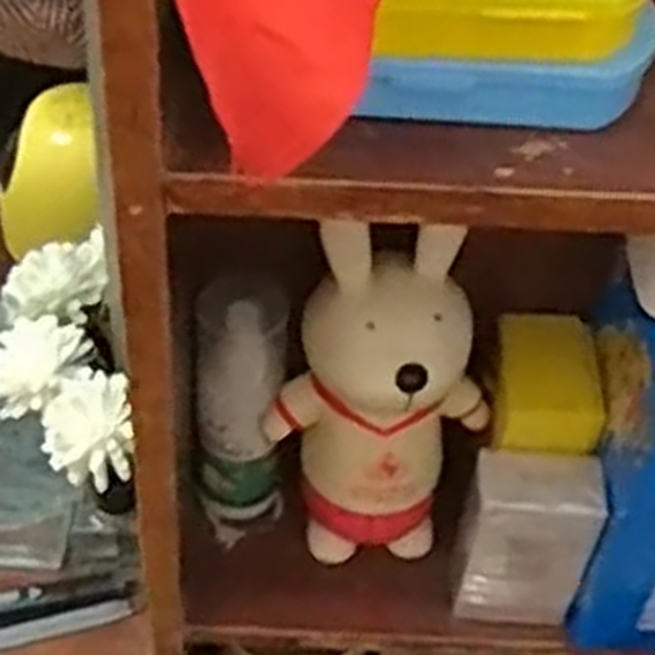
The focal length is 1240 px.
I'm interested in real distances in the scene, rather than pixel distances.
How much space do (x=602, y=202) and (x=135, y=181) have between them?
0.138 metres

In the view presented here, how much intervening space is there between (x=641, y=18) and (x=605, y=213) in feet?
0.196

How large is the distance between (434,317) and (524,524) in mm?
101

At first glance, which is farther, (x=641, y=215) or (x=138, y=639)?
(x=138, y=639)

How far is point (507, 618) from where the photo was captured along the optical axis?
58.2cm

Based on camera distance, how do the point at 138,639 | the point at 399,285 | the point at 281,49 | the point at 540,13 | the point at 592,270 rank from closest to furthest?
1. the point at 281,49
2. the point at 540,13
3. the point at 399,285
4. the point at 592,270
5. the point at 138,639

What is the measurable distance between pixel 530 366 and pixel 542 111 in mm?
177

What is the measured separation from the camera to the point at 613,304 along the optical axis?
1.798 feet

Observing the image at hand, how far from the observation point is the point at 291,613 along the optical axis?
1.957ft

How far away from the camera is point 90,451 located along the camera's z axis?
0.521 metres

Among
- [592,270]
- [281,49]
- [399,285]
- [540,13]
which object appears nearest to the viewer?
[281,49]

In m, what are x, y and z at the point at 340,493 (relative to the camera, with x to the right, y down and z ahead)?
(0.006, 0.072, 0.544)

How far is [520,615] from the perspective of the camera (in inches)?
22.83

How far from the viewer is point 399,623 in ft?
1.944

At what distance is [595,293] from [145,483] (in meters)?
0.214

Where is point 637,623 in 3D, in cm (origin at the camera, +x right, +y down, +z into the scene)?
(13.8, 13.1, 55.7)

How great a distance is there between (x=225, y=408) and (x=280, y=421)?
0.087 ft

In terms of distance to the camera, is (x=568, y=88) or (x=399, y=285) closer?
(x=568, y=88)

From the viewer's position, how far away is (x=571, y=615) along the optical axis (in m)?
0.570

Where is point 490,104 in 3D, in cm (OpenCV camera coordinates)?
(5.0, -6.8, 37.7)

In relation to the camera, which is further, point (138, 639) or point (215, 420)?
point (138, 639)

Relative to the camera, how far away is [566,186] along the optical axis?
0.367 meters

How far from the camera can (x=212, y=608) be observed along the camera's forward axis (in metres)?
0.591
